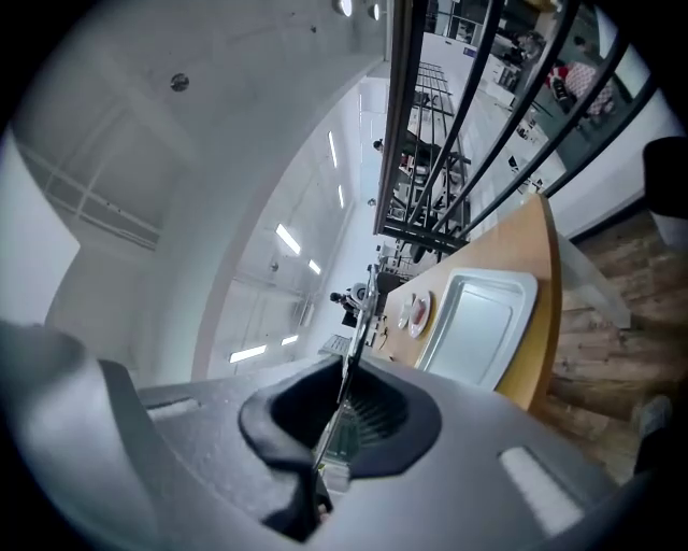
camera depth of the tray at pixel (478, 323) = 219 mm.
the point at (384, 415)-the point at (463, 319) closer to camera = The point at (384, 415).
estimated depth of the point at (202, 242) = 1289 mm.
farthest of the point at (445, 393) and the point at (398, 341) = The point at (398, 341).
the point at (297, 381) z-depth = 66 mm.
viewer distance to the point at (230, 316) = 2936 mm.
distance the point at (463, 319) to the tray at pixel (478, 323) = 47 mm.
